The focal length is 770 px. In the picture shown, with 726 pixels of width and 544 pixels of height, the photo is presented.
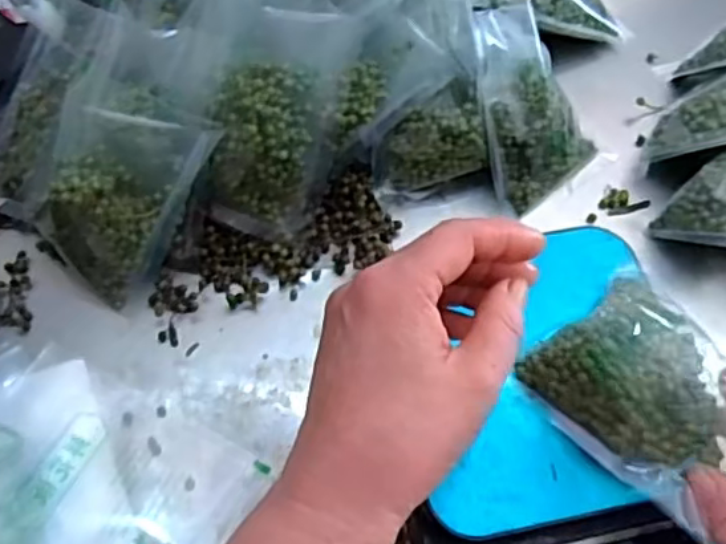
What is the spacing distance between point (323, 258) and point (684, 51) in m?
0.312

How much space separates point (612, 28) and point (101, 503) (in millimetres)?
454

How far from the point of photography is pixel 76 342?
0.427m

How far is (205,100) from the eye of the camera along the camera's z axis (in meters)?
0.413

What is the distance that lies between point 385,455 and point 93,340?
23.4 cm

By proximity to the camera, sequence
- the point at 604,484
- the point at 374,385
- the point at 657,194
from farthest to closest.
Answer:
the point at 657,194 > the point at 604,484 > the point at 374,385

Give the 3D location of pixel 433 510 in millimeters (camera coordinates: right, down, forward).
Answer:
(31, 109, 355)

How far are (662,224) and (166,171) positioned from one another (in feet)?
0.993

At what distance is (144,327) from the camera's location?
440 mm

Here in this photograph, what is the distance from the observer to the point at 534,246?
0.319 m

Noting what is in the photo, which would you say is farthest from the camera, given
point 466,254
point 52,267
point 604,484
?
point 52,267

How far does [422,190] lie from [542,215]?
0.080 m

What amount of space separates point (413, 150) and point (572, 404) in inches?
7.10

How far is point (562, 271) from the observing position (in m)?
0.416

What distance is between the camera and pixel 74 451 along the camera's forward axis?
1.287ft

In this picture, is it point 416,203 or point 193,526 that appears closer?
point 193,526

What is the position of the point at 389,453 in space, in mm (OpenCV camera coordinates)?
(8, 62, 262)

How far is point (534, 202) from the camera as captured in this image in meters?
0.495

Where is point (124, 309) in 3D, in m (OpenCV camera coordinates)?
(-0.140, 0.022, 0.442)

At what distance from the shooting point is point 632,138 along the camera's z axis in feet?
1.733

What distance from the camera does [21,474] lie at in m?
0.385

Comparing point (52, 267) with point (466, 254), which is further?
point (52, 267)

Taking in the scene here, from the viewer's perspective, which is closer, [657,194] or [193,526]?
[193,526]
